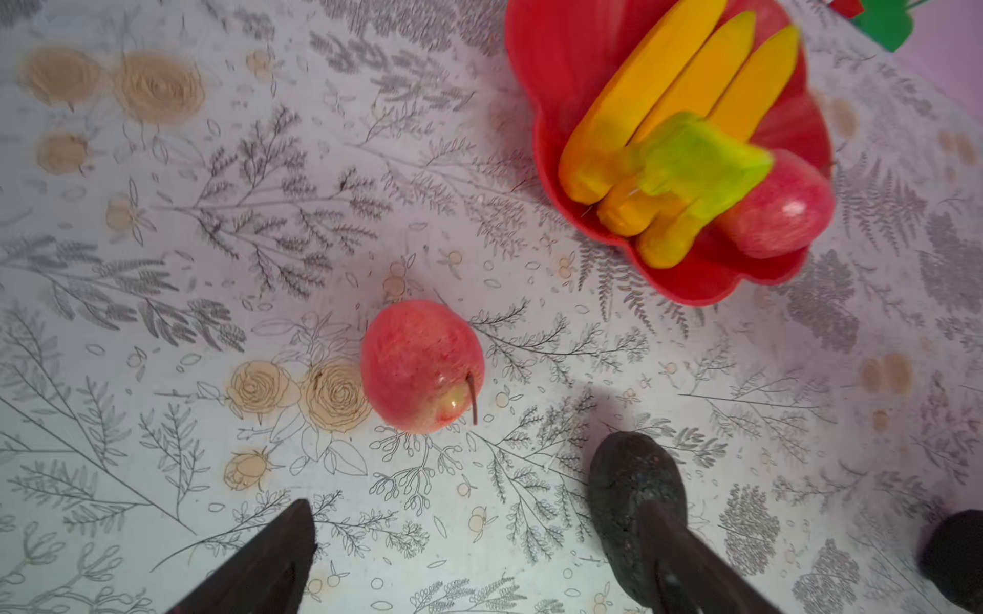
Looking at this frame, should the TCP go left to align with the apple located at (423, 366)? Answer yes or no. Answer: yes
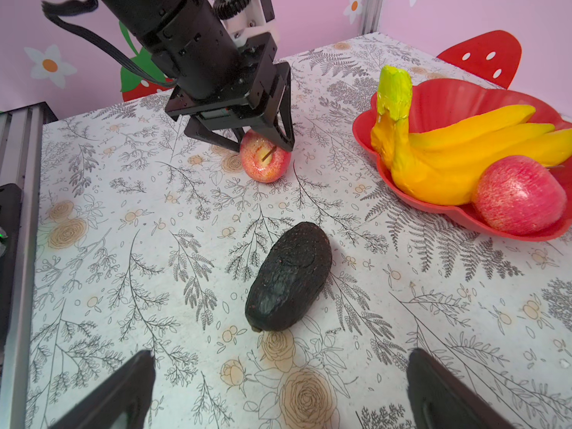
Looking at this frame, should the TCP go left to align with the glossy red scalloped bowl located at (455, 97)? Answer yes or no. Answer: no
